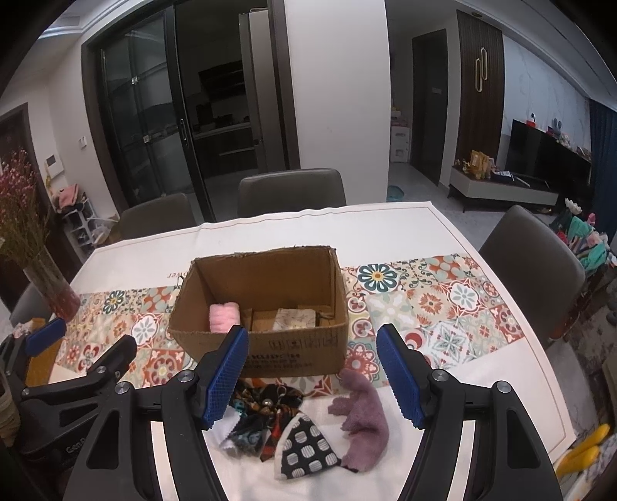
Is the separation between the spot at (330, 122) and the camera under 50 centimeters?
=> nope
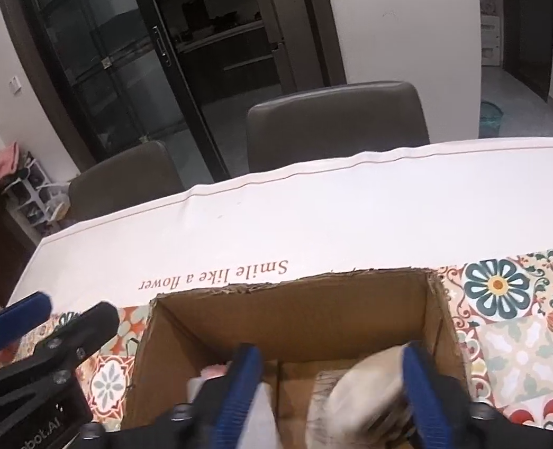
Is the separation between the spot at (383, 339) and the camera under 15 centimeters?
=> nope
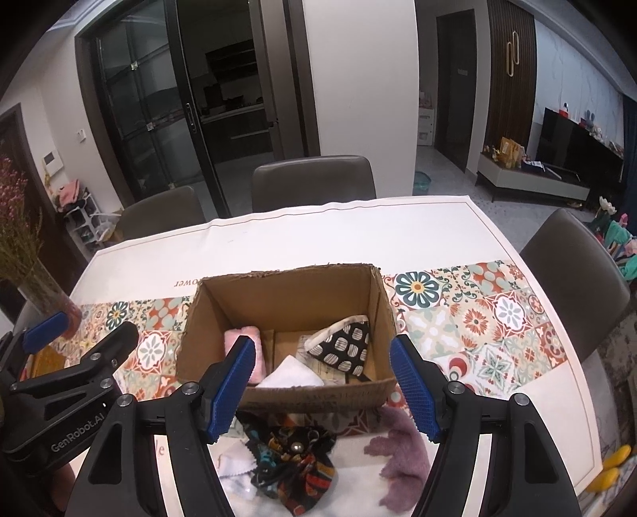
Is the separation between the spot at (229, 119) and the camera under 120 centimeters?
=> nope
